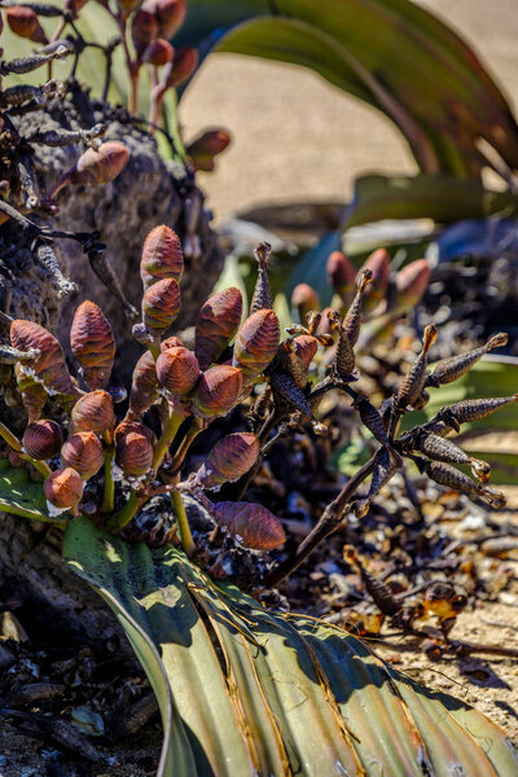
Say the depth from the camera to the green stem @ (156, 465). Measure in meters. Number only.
0.64
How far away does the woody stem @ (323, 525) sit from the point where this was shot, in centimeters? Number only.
67
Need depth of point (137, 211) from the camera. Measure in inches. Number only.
32
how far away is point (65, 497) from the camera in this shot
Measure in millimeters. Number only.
604
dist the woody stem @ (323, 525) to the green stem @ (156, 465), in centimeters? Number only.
9
